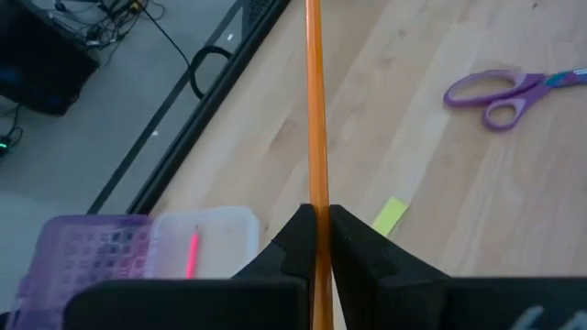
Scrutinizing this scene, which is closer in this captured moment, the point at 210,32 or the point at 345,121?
the point at 345,121

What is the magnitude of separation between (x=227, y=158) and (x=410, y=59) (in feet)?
0.91

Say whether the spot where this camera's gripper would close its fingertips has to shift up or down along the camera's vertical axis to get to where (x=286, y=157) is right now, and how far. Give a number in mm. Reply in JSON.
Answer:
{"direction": "up", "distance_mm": 33}

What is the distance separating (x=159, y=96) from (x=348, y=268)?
2021 mm

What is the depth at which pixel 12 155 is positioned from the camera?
203.8 centimetres

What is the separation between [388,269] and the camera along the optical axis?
0.06m

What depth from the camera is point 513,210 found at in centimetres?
28.7

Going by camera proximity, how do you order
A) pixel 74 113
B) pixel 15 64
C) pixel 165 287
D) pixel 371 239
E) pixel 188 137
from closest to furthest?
1. pixel 165 287
2. pixel 371 239
3. pixel 188 137
4. pixel 15 64
5. pixel 74 113

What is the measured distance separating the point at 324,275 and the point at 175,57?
2.15 meters

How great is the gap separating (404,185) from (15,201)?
243.7cm

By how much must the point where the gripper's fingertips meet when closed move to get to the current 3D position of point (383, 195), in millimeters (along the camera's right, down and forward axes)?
(87, 12, 219)

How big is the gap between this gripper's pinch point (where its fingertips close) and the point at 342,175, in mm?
247

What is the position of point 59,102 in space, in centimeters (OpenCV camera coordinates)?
(-160.5, -44.6, 199.0)

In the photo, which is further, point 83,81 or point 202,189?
point 83,81

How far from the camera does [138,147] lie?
172.7 cm

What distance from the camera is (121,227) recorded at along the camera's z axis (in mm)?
382

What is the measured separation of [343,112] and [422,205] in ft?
0.50

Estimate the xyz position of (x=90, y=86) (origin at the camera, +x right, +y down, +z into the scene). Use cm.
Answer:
(-145.9, -57.7, 208.5)

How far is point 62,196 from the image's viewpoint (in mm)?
1755

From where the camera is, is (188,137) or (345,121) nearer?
(345,121)

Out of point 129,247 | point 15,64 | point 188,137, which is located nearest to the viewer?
point 129,247

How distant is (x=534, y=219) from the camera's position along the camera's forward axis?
0.28 metres

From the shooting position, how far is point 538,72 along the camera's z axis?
33.0cm

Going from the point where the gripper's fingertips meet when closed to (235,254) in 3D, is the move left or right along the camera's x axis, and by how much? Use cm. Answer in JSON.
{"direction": "left", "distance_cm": 8.1}

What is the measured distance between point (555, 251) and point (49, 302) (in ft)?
1.76

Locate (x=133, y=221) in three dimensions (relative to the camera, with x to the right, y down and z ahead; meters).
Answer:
(-0.208, 0.068, 0.377)

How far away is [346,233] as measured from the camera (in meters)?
0.08
